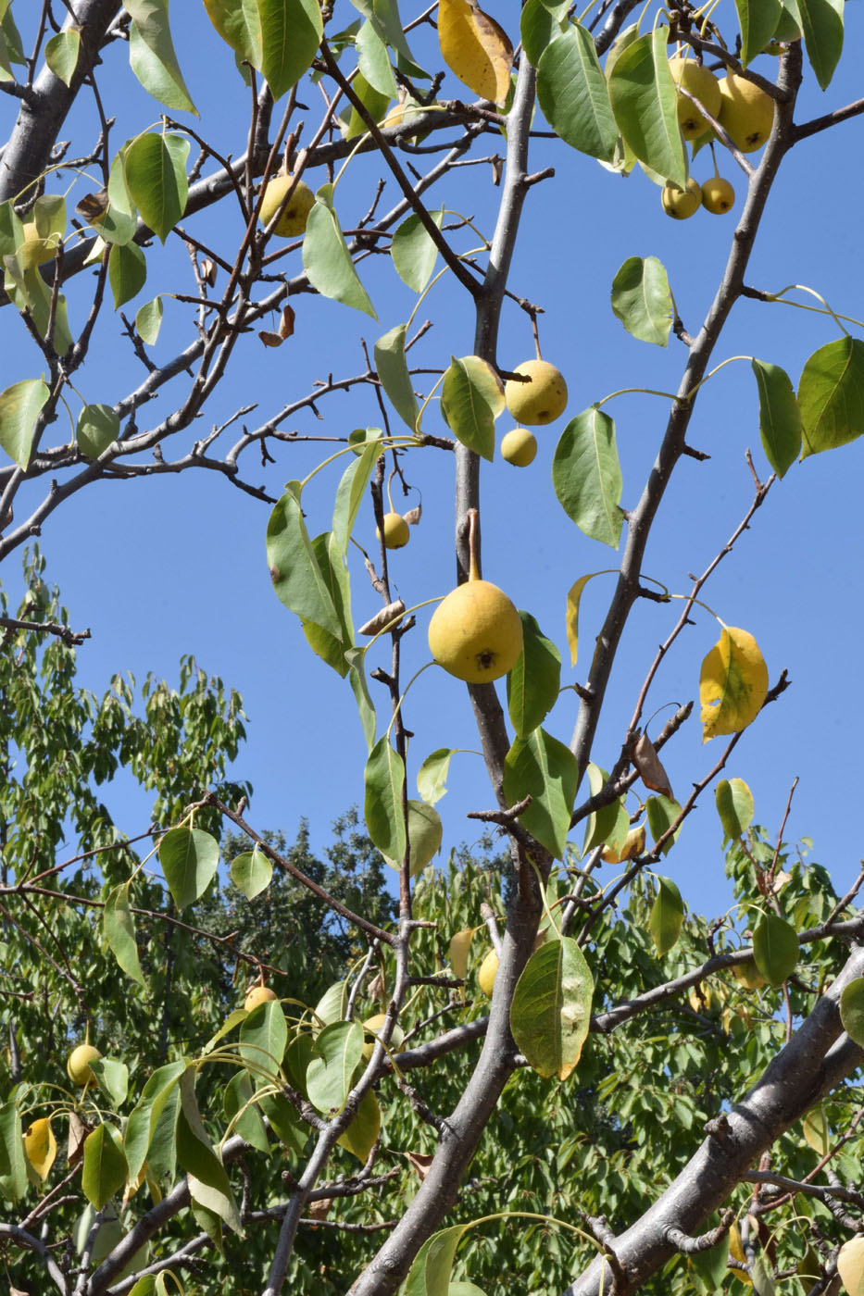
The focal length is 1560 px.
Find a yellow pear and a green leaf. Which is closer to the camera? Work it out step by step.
Yellow pear: pixel (698, 91), depth ≈ 78.6 cm
Green leaf: pixel (649, 105), depth ≈ 58.7 cm
Comparison: 58.7 < 78.6
Closer to the camera: green leaf
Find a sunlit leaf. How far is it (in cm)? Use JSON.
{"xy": [591, 476], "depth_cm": 64.0}
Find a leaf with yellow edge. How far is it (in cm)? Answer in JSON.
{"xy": [732, 683], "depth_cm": 72.3}
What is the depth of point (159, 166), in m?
0.802
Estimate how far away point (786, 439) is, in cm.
65.8
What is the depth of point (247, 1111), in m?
0.827
